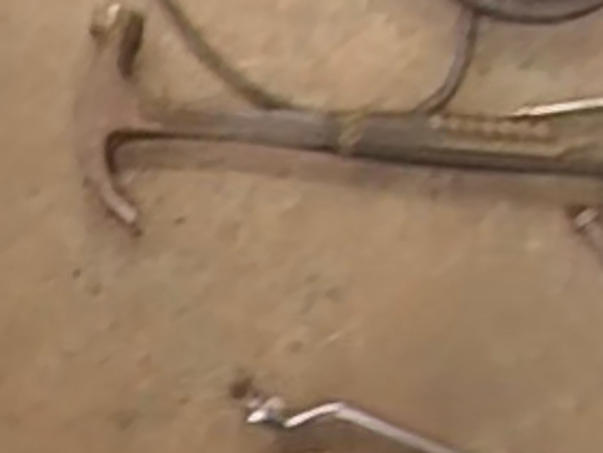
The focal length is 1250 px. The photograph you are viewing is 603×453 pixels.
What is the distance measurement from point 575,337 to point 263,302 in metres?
0.176

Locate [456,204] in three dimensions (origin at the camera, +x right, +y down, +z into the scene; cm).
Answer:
(9.0, -1.3, 72.3)

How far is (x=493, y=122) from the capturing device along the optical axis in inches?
28.07

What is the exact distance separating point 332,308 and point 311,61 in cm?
15.5

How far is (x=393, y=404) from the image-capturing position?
27.08 inches

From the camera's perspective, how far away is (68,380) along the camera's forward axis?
68.6cm

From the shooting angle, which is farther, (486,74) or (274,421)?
(486,74)

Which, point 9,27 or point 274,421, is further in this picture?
point 9,27

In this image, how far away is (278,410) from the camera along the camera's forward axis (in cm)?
67.0

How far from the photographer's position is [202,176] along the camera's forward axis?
28.43 inches

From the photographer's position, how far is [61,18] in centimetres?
75.2

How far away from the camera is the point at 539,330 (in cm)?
70.5

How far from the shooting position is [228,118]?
72.8 centimetres

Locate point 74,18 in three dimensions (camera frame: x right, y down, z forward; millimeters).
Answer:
(-137, -125, 751)

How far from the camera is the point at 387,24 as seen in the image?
2.489 ft

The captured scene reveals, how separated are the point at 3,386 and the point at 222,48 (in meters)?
0.236

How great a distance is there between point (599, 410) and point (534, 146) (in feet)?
0.497

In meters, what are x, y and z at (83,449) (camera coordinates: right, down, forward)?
(-0.117, 0.120, 0.673)

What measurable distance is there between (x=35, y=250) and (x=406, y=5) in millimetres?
267

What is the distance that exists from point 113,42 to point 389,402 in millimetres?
259
